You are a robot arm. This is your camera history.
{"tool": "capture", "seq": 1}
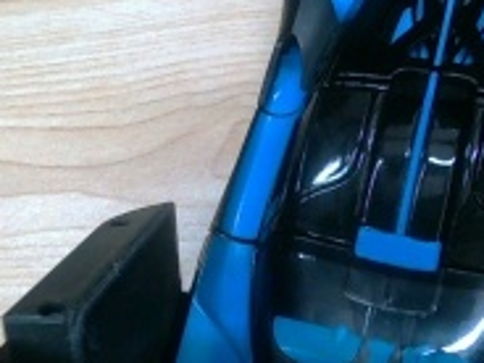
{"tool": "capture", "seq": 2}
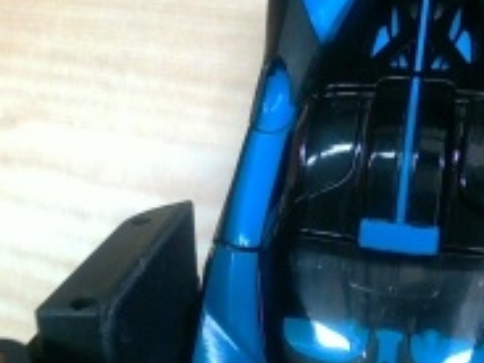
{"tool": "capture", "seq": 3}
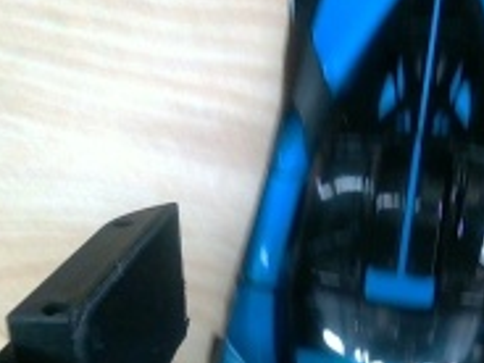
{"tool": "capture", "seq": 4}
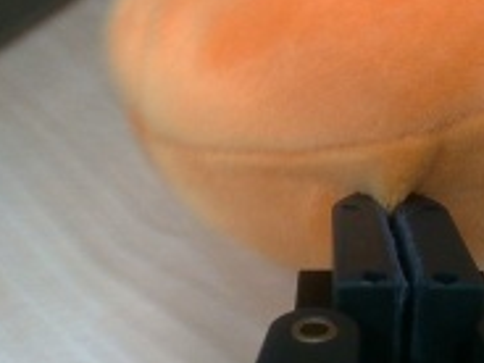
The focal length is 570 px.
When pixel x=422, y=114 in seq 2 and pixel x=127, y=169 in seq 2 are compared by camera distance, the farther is pixel x=127, y=169 in seq 2.
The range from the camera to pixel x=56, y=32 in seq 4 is 23 centimetres.
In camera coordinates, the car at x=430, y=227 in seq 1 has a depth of 7 centimetres.
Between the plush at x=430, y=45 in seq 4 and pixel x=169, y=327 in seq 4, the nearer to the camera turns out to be the plush at x=430, y=45 in seq 4.
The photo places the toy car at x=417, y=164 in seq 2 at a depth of 8 centimetres.
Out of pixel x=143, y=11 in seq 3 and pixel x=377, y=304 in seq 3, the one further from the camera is pixel x=143, y=11 in seq 3.
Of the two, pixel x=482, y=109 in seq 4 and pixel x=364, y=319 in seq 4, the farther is pixel x=482, y=109 in seq 4.
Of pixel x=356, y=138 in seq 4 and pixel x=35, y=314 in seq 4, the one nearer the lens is pixel x=356, y=138 in seq 4.
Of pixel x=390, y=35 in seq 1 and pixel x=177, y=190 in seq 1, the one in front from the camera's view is pixel x=390, y=35 in seq 1.
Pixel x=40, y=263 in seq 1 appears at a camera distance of 13 centimetres.
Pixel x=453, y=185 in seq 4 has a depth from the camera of 11 centimetres.
